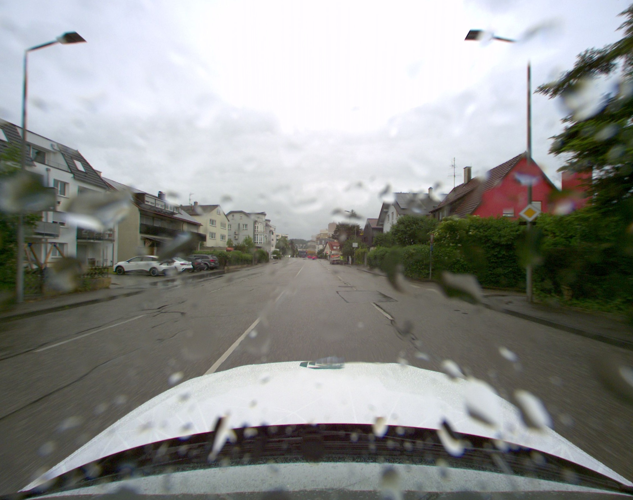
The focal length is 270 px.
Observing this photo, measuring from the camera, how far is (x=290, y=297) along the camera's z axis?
34.1ft

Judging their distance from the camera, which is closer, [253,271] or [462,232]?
[462,232]

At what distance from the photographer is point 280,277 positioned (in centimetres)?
2031

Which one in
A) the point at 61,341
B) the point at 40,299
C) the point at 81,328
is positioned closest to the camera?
the point at 61,341

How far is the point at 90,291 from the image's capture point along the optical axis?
462 inches

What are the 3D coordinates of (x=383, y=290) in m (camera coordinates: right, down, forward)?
(3.00, 1.79, 12.28)

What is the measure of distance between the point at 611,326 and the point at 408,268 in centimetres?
1496

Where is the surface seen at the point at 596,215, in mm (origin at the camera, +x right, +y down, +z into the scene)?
(6256, -763, 6091)

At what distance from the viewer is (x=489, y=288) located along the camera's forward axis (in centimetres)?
1702

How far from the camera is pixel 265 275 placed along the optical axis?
2259 cm

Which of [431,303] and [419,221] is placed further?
[419,221]

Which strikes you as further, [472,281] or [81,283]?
[472,281]

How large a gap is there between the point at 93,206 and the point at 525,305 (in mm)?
37375

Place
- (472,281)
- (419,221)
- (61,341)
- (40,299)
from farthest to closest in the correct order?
(419,221) → (472,281) → (40,299) → (61,341)

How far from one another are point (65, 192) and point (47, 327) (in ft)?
89.7

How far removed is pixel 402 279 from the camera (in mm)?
18551

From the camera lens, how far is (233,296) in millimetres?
10891

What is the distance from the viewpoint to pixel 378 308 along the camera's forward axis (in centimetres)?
799

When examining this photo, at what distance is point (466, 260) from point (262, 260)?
41.9 metres

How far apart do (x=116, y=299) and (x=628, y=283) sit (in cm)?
1542

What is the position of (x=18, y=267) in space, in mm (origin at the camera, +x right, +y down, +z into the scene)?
(-9642, 563, 8957)

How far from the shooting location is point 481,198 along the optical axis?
21826 mm

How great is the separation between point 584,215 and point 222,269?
29360 mm
